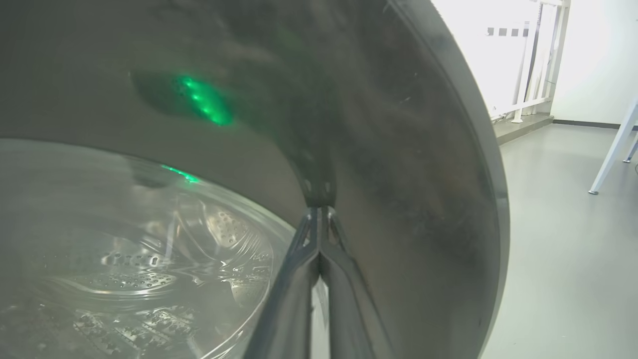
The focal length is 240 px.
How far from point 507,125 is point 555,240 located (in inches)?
54.58

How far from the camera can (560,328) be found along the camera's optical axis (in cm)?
60.0

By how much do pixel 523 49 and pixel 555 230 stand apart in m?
1.637

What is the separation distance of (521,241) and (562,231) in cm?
18.4

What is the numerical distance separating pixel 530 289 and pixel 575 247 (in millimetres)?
313

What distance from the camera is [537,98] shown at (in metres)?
2.040

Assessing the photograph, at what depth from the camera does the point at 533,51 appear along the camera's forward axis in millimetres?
1843

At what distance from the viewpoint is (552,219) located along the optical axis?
989 mm

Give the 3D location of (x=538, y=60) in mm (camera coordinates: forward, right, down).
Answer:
(1891, 1784, -1078)

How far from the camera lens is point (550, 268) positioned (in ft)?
2.555

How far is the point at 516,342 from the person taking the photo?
1.953 ft

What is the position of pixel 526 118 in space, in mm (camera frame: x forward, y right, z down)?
(2028, 1777, -630)

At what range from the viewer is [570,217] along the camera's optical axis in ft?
3.238

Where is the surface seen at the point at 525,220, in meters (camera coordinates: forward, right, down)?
(1.019, 0.884, 0.126)

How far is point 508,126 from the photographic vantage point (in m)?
1.887

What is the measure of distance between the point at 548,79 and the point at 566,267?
2.119m

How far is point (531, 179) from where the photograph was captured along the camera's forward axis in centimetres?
131.2

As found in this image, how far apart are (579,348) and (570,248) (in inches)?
17.18
